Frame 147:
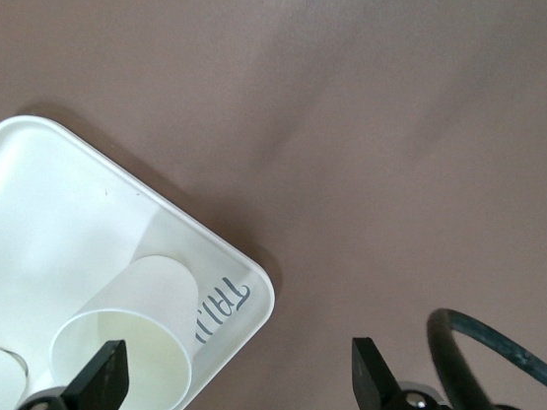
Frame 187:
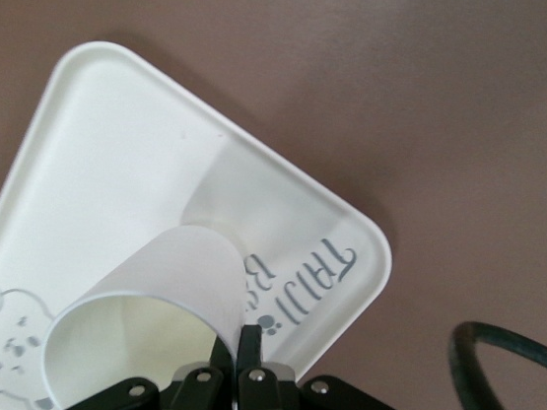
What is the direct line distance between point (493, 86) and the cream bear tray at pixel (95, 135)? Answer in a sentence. As the crow flies, point (493, 86) to the cream bear tray at pixel (95, 135) is 8.7 inches.
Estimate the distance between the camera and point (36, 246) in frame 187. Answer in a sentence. Point (36, 246) in frame 187 appears at a camera distance of 9.9 inches.
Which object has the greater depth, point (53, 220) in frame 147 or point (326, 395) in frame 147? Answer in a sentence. Between point (53, 220) in frame 147 and point (326, 395) in frame 147, the more distant from the lens is point (326, 395) in frame 147.
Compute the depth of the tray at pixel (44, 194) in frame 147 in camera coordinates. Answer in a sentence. The z-distance from the camera to the tray at pixel (44, 194) in frame 147 is 10.0 inches.
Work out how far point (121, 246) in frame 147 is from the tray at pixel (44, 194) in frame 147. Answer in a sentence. The direct distance between point (121, 246) in frame 147 and the tray at pixel (44, 194) in frame 147 works out to 2.4 inches.
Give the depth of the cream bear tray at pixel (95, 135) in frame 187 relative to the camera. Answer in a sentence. Measured from the camera, the cream bear tray at pixel (95, 135) in frame 187 is 8.8 inches away.
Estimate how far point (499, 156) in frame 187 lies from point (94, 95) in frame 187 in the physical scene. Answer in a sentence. The segment joining point (94, 95) in frame 187 and point (499, 156) in frame 187 has a length of 9.0 inches.
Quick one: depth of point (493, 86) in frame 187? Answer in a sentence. Judging by eye, point (493, 86) in frame 187 is 7.7 inches from the camera.
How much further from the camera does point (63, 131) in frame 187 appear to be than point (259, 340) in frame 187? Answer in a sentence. From the camera, point (63, 131) in frame 187 is more distant than point (259, 340) in frame 187 by 3.1 inches.
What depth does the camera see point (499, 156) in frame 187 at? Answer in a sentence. The range from the camera to point (499, 156) in frame 187 is 8.1 inches.
